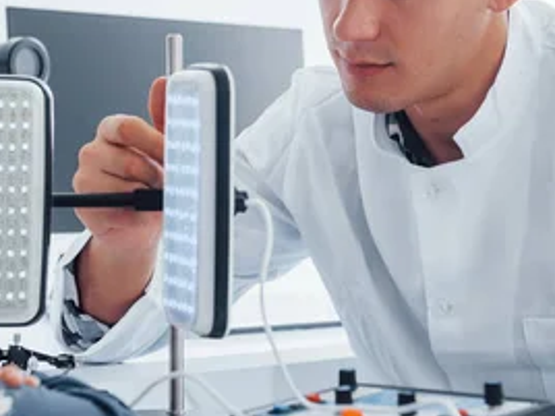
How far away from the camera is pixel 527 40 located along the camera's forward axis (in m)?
1.76

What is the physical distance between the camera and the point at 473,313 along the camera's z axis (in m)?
1.71

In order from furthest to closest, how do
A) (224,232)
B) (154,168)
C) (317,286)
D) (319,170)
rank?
(317,286)
(319,170)
(154,168)
(224,232)

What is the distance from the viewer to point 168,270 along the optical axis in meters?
1.31

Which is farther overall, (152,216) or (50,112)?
(152,216)

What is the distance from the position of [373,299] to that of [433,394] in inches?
21.8

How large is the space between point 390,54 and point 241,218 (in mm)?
377

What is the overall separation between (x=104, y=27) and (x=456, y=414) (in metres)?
1.00

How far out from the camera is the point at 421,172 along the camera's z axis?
172 centimetres

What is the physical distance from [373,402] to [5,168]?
1.30 ft

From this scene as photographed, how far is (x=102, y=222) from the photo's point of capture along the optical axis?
62.3 inches

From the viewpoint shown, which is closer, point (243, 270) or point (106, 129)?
point (106, 129)

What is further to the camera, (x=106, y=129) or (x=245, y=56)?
(x=245, y=56)

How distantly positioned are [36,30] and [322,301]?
946mm

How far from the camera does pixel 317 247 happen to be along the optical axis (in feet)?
6.12

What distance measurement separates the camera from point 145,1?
2.42m

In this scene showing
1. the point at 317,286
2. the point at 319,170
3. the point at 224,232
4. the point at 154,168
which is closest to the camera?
the point at 224,232

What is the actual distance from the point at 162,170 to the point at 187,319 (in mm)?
258

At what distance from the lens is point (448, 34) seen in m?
1.68

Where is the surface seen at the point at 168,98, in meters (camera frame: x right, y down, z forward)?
(-0.10, -0.10, 1.30)

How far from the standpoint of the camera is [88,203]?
54.0 inches

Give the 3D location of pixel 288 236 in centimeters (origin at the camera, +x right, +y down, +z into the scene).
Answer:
(2, 4, 197)

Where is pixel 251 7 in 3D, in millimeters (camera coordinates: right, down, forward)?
(-46, -353, 2602)
